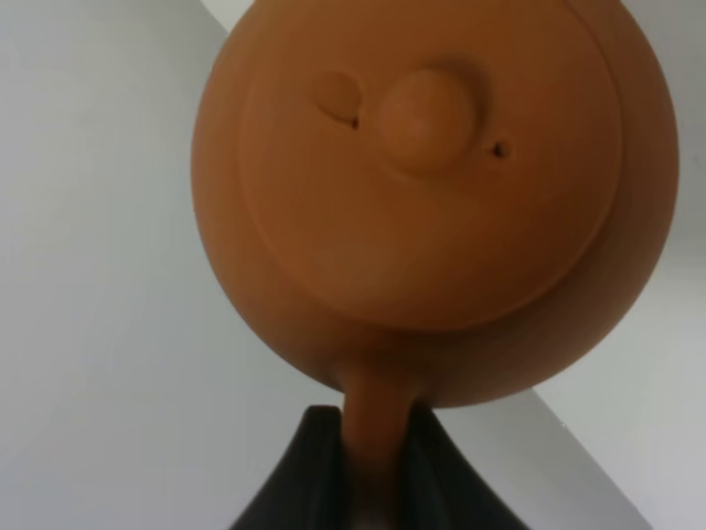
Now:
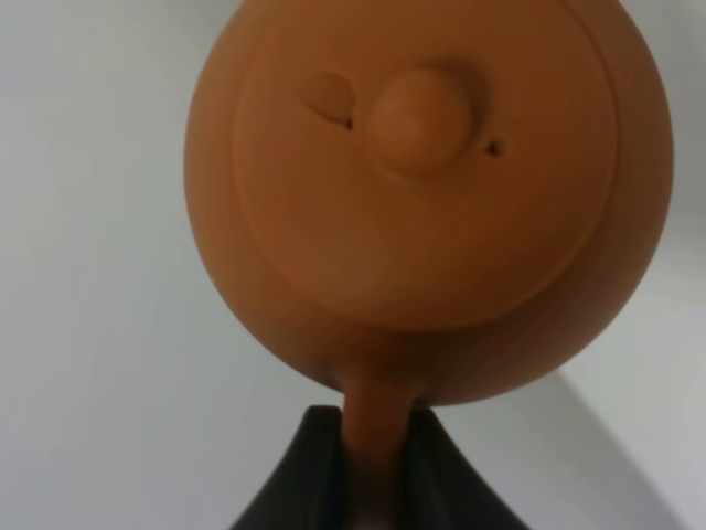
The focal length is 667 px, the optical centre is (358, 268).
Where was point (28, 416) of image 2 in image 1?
out of view
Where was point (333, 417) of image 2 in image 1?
on the gripper
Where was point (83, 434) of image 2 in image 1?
[12, 414]
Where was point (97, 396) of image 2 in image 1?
[28, 376]
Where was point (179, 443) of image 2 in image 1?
[114, 425]
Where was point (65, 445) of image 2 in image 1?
out of view
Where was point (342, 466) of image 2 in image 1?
on the gripper
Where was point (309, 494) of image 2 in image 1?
on the gripper
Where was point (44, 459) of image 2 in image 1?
out of view
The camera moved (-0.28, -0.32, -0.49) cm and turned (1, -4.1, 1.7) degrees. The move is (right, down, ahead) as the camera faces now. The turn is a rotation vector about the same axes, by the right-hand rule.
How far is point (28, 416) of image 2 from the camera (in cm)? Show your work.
Same point in image 1: out of view, so can't triangulate
Depth by eye ~ 41.5 cm
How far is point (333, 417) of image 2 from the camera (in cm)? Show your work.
Same point in image 1: it moves with the camera, so can't triangulate
Depth by eye ~ 11.3 cm
